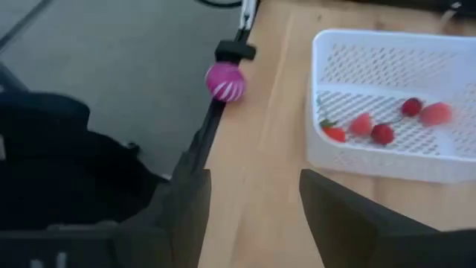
[request] Set the gripper width for the magenta ball at column 225, row 81: how wide is it in inches?
[reply] 2 in
